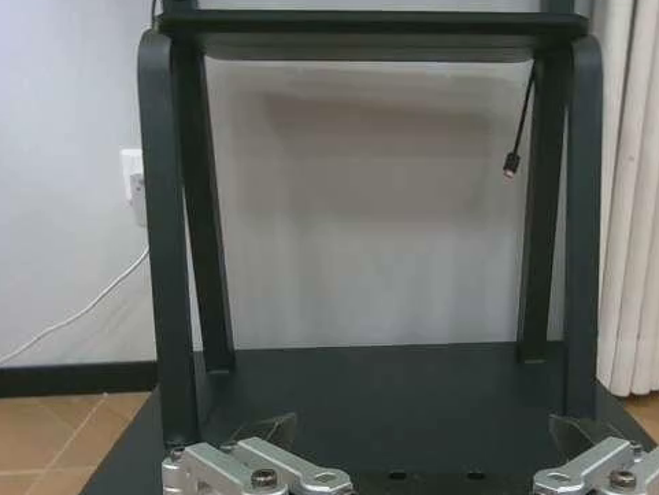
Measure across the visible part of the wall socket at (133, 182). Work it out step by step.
True size ≈ 12.5 cm
Edges: (130, 148), (137, 224)
Apparent size = sqrt((137 - 130)^2 + (224 - 148)^2) = 76 px
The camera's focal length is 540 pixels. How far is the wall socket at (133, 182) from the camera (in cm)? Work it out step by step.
Depth = focal length * true size / apparent size = 540 * 12.5 / 76 = 88.8 cm
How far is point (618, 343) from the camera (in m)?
0.904
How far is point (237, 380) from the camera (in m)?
0.860
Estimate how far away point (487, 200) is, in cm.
96.5
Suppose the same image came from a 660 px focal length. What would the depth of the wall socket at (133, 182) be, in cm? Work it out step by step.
Depth = focal length * true size / apparent size = 660 * 12.5 / 76 = 108.6 cm
